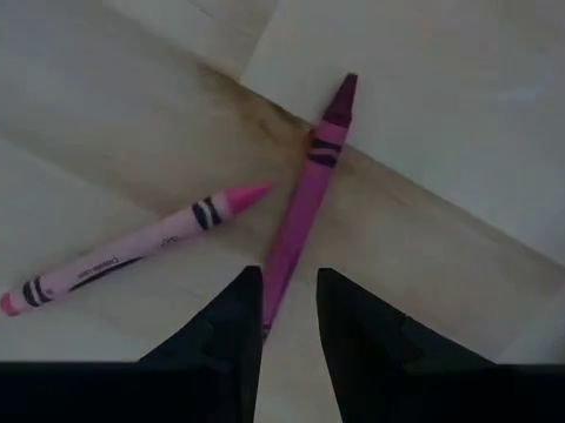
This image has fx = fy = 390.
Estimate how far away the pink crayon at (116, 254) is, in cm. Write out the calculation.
Real size ≈ 9.3 cm
Endpoints: (1, 308), (269, 185)
Size in pixels = √((269 − 1)² + (308 − 185)²) = 295 px
Depth = focal length × real size / size in pixels = 390 × 9.3 / 295 = 12.3 cm
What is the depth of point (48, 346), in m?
0.13
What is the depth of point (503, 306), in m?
0.13
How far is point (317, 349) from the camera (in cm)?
13.4
